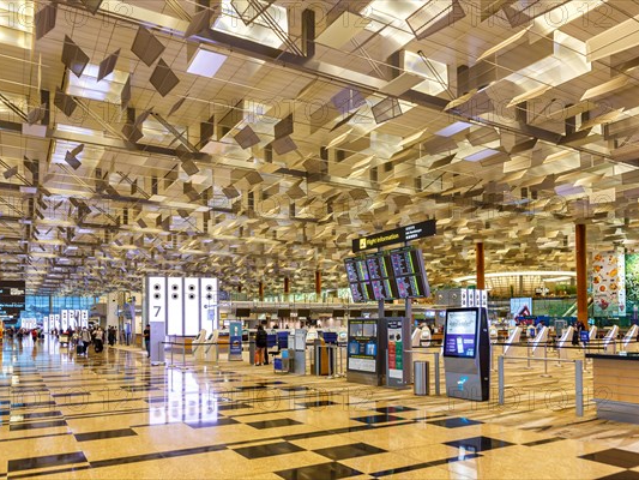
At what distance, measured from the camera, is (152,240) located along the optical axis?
104ft

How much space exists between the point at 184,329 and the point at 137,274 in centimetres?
2516

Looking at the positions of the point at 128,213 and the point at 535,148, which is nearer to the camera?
the point at 535,148

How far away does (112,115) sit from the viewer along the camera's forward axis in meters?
12.9

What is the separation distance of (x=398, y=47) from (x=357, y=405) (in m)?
5.56

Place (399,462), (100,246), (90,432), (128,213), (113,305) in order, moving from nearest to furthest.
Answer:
1. (399,462)
2. (90,432)
3. (128,213)
4. (100,246)
5. (113,305)

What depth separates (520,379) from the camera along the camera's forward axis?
1443 cm

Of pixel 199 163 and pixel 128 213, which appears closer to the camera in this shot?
pixel 199 163

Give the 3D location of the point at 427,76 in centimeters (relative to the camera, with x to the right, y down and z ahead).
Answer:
(188, -285, 1064)

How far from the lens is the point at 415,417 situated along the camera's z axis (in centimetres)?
834

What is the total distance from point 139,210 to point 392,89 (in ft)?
49.0

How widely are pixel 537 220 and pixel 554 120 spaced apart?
14254mm

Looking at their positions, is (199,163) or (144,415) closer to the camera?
(144,415)

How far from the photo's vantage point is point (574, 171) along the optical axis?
56.8 feet

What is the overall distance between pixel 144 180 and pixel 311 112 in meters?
7.79

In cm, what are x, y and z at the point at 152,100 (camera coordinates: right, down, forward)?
(-330, -277, 1217)

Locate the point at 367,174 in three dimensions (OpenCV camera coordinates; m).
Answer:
(1.40, -1.91, 17.91)

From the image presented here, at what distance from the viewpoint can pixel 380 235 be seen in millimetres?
12995

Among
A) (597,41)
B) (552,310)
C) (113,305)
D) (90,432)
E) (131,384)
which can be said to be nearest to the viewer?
(90,432)

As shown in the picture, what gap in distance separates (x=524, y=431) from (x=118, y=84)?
8.77 m

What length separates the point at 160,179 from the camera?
18.4 m

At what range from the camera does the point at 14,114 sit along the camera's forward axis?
12.6 metres

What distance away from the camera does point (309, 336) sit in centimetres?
2905
